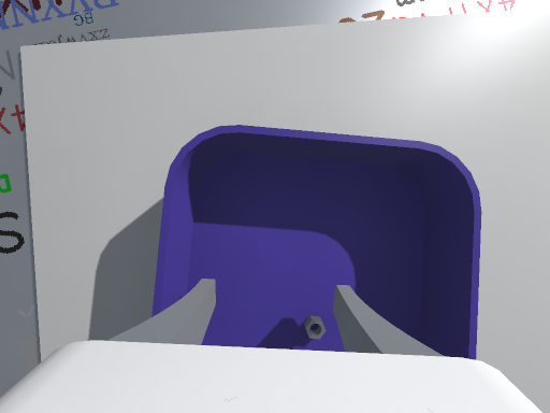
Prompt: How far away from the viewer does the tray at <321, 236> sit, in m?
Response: 0.124 meters

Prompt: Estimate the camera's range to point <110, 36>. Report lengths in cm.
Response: 13.0 centimeters

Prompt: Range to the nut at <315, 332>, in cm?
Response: 11.9 centimeters

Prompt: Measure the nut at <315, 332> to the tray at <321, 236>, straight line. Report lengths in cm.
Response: 5.2 centimeters

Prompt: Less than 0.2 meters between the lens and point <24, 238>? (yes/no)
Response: yes

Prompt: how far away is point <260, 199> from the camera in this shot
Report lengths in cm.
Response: 12.3 centimeters

